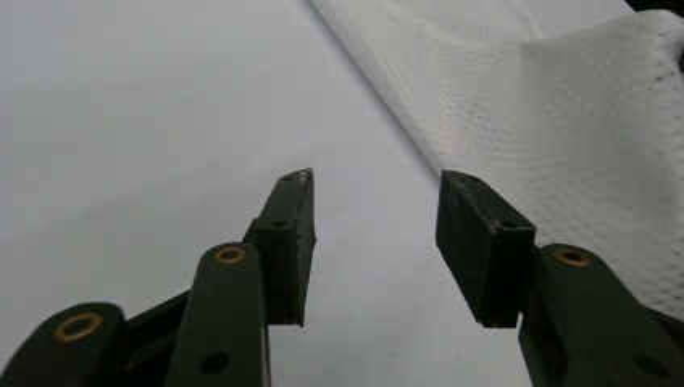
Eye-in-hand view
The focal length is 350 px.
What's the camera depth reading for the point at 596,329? Approx. 0.056 metres
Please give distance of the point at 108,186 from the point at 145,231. Approx. 0.026 metres
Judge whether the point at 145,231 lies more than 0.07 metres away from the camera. Yes
